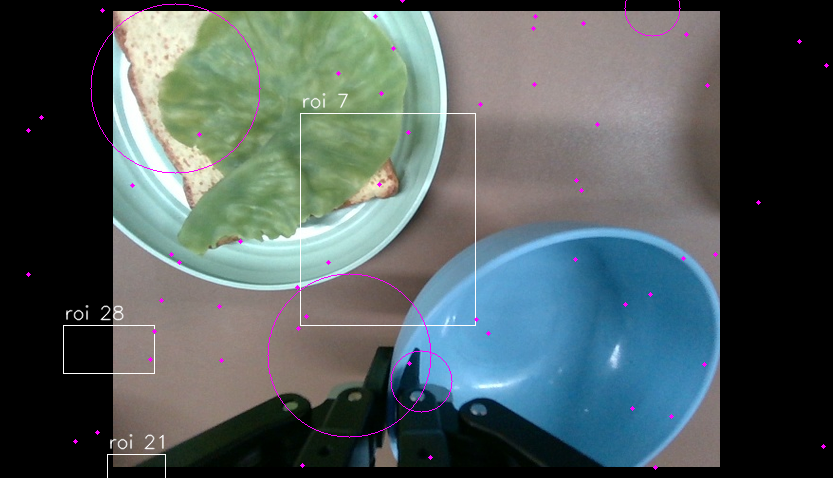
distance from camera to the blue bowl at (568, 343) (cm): 18.3
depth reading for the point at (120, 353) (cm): 25.2
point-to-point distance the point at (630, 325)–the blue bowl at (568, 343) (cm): 3.0
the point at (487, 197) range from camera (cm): 22.5
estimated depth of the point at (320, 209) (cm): 18.8
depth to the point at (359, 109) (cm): 17.8
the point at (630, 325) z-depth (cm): 16.6
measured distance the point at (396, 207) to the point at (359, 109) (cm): 5.7
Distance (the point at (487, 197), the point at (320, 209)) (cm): 10.0
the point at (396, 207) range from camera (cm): 21.1
